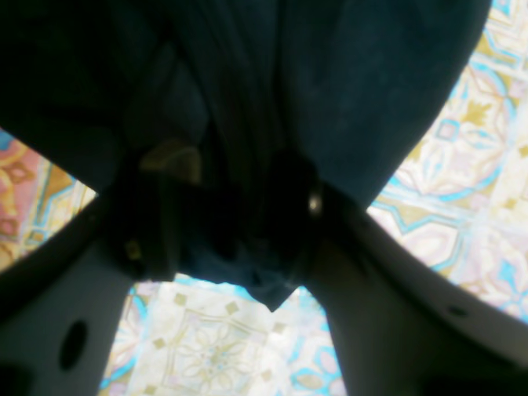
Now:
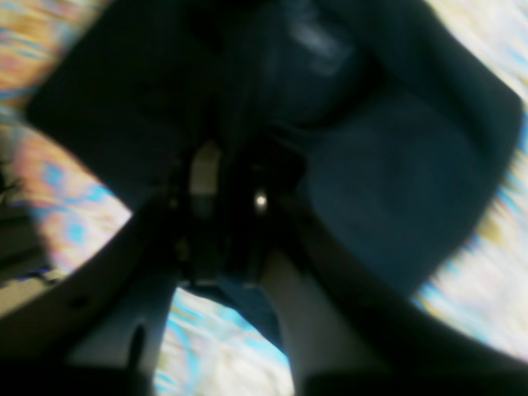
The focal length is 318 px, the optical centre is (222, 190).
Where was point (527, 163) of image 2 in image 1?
[499, 17]
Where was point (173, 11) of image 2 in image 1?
out of view
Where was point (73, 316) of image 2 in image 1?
on the gripper
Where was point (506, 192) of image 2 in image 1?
[476, 56]
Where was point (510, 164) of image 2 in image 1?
[476, 19]
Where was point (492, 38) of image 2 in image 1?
out of view
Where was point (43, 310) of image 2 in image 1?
on the gripper
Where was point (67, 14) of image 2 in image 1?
out of view
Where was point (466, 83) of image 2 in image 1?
out of view
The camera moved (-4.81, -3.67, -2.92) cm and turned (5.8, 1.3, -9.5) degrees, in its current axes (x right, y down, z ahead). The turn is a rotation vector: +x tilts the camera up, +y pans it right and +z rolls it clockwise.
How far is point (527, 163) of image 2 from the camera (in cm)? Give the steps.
Match in image 1: (499, 17)
Lens distortion: small
With the camera's turn undone = (499, 17) rotated by (-5.8, -1.3, 9.5) degrees = (496, 103)
Parallax in y = 103 − 163 = -60 px
Pixels from centre = 103 − 190 = -87 px
Depth = (focal length × move down − pixels from centre × move ahead) ÷ parallax = (318 × (-3.67) − (-87) × (-2.92)) ÷ (-60) = (-1167.06 − 254.04) ÷ (-60) = -1421.1 ÷ (-60) = 23.7 cm
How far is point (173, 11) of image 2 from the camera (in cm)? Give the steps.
Match in image 1: out of view, so can't triangulate
Depth ≈ 20.0 cm
